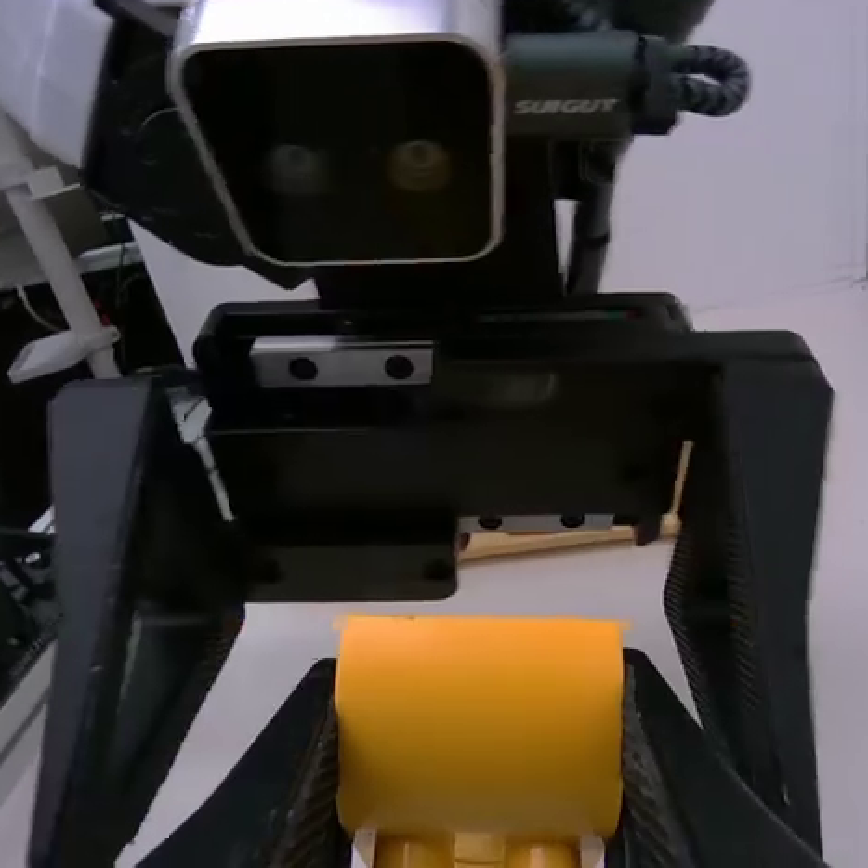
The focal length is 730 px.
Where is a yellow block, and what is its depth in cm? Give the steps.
Location: (480, 723)
Opposite edges: (476, 830), (479, 620)
Span in pixels = √((479 − 476)² + (830 − 620)²) = 210 px
Real span ≈ 2.4 cm
Depth = focal length × real span / span in pixels = 730 × 2.4 / 210 = 8.3 cm
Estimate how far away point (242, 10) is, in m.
0.088
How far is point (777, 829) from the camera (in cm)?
5.5
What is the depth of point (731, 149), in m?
0.736
